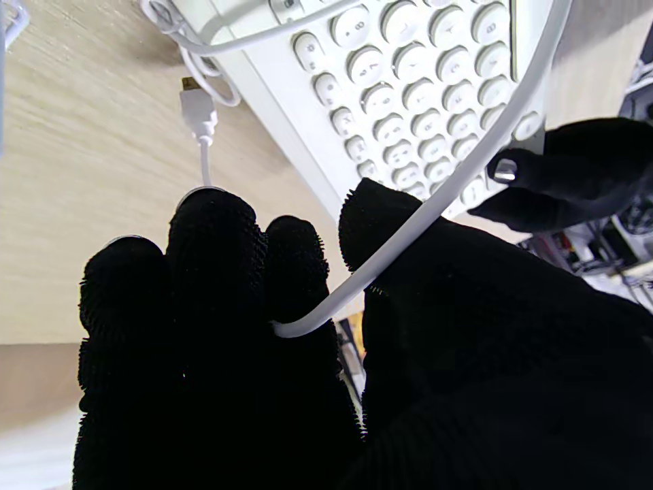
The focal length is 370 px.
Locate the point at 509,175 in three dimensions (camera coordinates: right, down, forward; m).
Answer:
(0.120, -0.045, 0.240)

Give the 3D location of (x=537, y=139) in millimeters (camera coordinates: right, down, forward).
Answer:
(140, -70, 242)

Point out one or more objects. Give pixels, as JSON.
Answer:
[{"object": "white cable", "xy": [442, 197]}]

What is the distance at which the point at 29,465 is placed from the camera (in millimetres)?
429

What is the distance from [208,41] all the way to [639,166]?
0.871 ft

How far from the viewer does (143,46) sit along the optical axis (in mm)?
178

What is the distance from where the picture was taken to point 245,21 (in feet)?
0.536

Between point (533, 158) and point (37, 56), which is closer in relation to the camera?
point (37, 56)

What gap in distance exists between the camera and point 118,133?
0.717 feet

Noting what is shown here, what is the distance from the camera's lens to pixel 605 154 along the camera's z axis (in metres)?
0.240

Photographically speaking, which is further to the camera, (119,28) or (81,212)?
(81,212)

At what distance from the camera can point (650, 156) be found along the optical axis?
0.234 meters

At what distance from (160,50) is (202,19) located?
0.036 m

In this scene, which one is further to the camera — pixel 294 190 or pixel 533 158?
pixel 294 190

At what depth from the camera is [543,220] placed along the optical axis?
10.71 inches

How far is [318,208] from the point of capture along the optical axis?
1.244ft

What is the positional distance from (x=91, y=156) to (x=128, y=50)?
0.265 feet

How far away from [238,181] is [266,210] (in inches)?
2.27
